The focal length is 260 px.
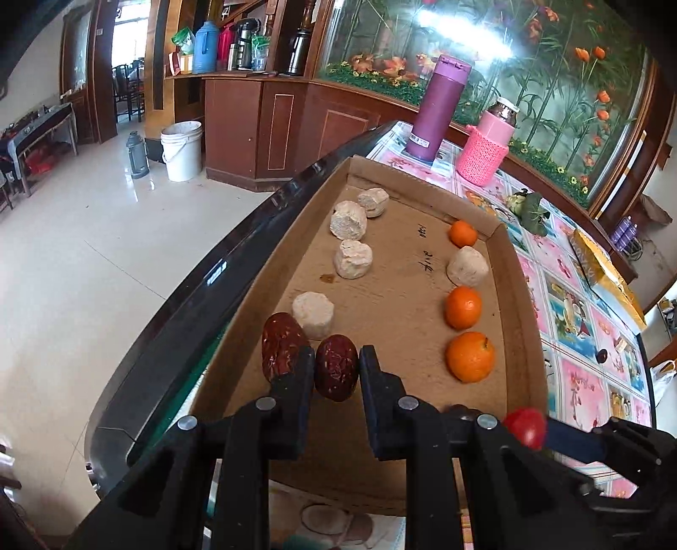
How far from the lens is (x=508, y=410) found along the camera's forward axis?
0.15 m

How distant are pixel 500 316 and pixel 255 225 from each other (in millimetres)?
250

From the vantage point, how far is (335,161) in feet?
1.11

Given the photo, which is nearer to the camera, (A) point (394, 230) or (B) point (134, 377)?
(B) point (134, 377)

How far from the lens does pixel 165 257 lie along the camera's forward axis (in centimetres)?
106.1

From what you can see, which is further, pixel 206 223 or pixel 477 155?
pixel 206 223

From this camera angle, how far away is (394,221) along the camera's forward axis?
26.3cm

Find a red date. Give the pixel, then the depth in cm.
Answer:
(336, 367), 11.3 cm

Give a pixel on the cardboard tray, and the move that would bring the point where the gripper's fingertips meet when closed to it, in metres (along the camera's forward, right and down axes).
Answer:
(513, 270), offset (0.092, 0.182, -0.049)

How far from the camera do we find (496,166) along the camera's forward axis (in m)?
0.39

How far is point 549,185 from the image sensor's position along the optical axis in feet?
3.17

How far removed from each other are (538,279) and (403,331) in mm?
253

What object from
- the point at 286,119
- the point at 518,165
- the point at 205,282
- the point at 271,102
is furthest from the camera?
the point at 286,119

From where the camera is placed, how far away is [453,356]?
156 mm

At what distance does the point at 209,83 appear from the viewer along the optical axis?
100.6 cm

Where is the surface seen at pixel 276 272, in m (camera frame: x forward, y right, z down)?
(0.163, -0.039, -0.008)

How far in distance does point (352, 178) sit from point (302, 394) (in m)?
0.26

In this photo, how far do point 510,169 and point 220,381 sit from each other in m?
1.47

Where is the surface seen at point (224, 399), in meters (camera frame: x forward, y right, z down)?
(0.121, -0.060, 0.062)
